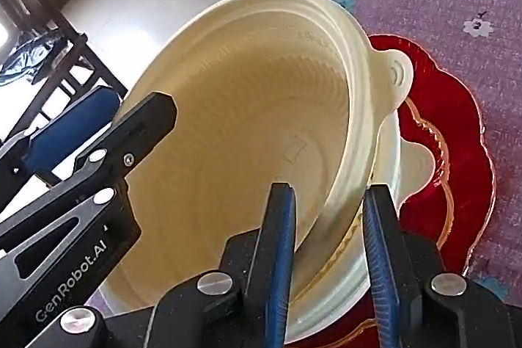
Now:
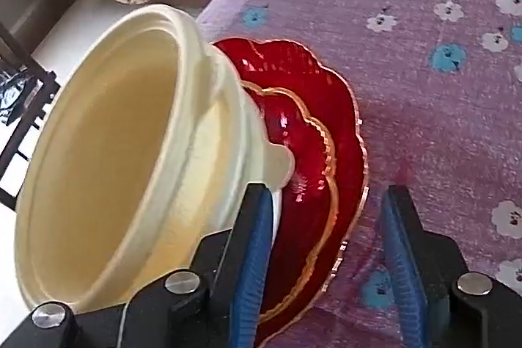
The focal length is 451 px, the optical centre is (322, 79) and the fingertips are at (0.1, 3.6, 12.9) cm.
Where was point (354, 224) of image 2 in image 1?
[480, 235]
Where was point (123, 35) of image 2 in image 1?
[229, 15]
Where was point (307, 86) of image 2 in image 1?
[419, 86]
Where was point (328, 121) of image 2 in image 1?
[442, 125]
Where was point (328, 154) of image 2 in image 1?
[443, 159]
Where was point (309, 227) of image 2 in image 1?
[421, 231]
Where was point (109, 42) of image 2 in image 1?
[209, 20]
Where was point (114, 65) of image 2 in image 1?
[215, 44]
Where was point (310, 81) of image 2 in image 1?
[423, 82]
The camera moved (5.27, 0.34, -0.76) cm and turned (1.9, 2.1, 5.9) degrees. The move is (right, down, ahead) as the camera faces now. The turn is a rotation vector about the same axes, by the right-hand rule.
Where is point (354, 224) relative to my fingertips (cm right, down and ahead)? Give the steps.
In image 1: (480, 235)
Lens distortion: too large to triangulate
Depth by eye ≈ 17.8 cm
Right of the camera ≈ 1.3 cm
Down from the camera ≈ 6.0 cm
From the fingertips = (right, down, depth) - fingertips = (1.3, 6.0, 17.8) - (0.1, 3.6, 12.9) = (1.2, 2.4, 4.9) cm
Would closing now pinch that exact spot? no
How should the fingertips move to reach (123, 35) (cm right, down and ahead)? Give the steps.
In image 1: (229, 15)
Lens distortion: too large to triangulate
Depth by eye ≈ 20.9 cm
Right of the camera ≈ -9.9 cm
Down from the camera ≈ -2.2 cm
From the fingertips = (right, down, depth) - fingertips = (-9.9, -2.2, 20.9) - (0.1, 3.6, 12.9) = (-10.0, -5.8, 8.0) cm
Would closing now pinch that exact spot? no
